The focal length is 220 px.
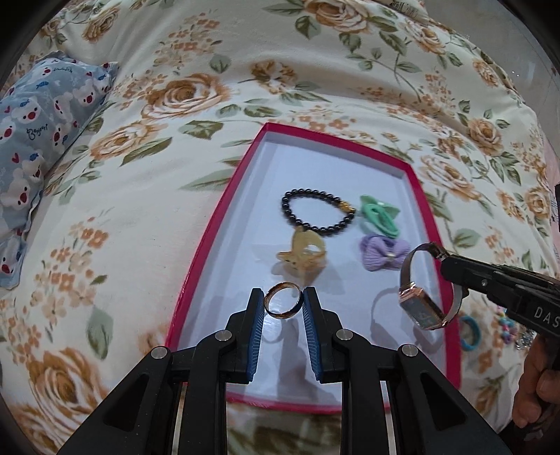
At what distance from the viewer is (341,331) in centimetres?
7.9

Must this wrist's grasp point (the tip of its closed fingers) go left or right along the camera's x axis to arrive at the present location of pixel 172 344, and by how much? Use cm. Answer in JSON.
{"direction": "left", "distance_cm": 6.6}

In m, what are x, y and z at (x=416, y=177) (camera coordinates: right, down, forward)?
(0.177, -0.082, 0.239)

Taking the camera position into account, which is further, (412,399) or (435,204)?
(435,204)

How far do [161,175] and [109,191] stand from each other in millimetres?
84

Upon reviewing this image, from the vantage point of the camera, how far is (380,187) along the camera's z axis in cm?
25.1

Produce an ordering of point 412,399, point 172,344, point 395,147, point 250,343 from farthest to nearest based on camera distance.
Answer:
point 395,147, point 172,344, point 250,343, point 412,399

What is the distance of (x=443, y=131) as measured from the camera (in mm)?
412

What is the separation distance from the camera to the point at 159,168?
246 mm

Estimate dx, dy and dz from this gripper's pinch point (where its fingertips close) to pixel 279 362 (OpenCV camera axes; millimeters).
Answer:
(-3, 48, -2)

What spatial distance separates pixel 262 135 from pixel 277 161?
1.60 inches

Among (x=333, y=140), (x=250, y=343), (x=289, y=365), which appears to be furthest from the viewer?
(x=333, y=140)

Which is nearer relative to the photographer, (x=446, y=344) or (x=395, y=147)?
(x=446, y=344)

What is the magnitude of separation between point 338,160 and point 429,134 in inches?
13.22

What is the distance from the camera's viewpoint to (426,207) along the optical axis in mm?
211

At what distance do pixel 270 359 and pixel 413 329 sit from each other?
122 millimetres

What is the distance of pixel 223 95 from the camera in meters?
0.349

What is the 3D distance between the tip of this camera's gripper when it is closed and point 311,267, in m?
0.034

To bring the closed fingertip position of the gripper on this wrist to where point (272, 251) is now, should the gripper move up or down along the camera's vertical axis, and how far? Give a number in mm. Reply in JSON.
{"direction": "up", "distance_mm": 25}

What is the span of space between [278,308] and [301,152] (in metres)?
0.201

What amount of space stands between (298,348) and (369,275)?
0.289 feet

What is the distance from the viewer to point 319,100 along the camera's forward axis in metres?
0.386

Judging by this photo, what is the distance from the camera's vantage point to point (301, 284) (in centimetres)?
16.3

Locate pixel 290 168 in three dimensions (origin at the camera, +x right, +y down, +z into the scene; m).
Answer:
(0.008, -0.083, 0.242)

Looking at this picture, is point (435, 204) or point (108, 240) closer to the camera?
point (108, 240)

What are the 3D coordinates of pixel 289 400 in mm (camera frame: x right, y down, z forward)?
(4, 107, 115)

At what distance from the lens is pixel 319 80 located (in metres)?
0.377
